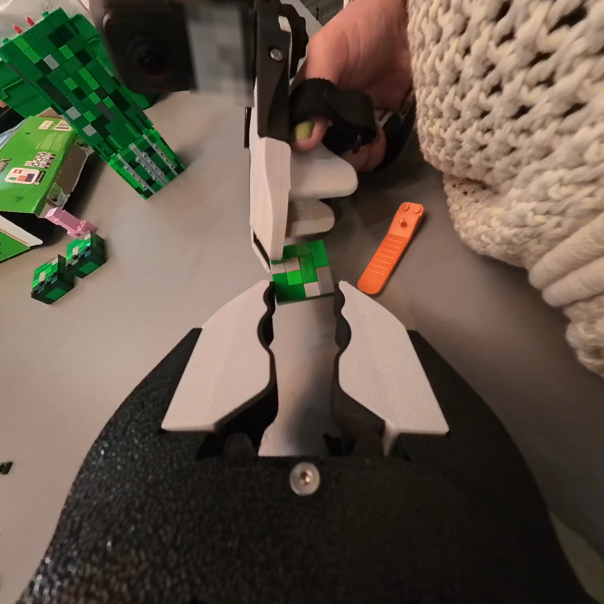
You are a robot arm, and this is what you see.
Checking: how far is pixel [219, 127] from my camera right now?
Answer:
It's roughly 35.0 centimetres from the lens.
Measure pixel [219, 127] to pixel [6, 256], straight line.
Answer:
~35.0 centimetres
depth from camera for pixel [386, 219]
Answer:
Somewhere near 19.0 centimetres.
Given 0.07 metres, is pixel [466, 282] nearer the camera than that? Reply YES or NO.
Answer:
NO
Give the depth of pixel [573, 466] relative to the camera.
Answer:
Close to 10.3 centimetres.
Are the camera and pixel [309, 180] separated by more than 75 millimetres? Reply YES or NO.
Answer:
YES
